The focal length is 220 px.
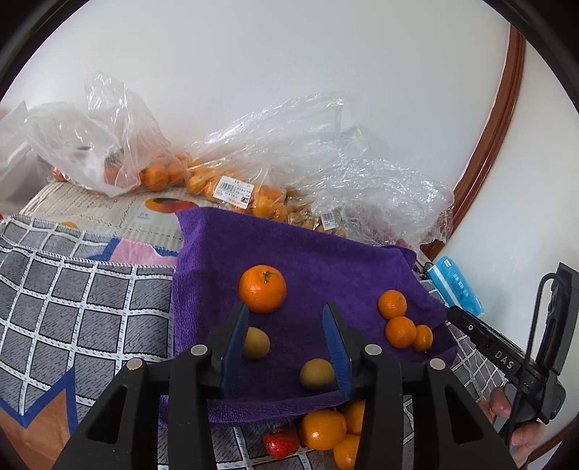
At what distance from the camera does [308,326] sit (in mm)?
206

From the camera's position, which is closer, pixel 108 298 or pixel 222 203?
pixel 108 298

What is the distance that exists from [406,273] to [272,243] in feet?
0.763

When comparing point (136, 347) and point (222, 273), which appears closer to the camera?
point (136, 347)

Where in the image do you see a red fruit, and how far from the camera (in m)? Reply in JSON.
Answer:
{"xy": [281, 443], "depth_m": 0.101}

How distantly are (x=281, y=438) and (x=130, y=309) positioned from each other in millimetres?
146

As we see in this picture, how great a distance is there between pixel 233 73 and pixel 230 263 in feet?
1.020

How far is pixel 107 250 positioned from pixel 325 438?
0.810 ft

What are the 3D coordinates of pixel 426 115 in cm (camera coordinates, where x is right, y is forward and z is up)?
(33.2, 37.6, 32.2)

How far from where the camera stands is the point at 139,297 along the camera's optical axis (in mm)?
153

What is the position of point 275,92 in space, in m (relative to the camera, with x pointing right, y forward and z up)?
(-0.018, 0.310, 0.272)

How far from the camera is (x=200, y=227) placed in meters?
0.204

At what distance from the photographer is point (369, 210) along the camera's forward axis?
1.156 ft

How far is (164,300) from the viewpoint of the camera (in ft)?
0.526

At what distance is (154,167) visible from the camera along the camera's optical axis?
26.5 cm

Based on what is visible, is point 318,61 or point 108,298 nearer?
point 108,298

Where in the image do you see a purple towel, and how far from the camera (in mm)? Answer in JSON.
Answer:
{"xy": [326, 260], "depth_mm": 303}

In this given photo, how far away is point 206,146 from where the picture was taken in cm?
29.9

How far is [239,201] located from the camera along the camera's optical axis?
1.017ft
